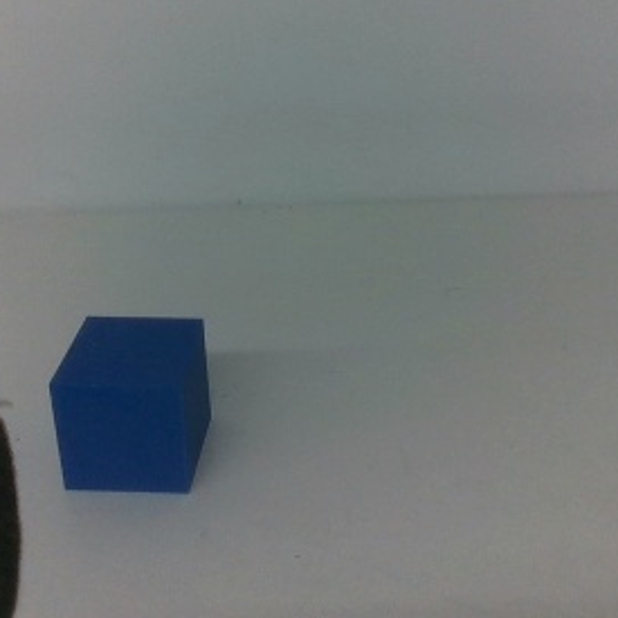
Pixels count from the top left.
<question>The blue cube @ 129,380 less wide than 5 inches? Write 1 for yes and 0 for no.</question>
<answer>1</answer>
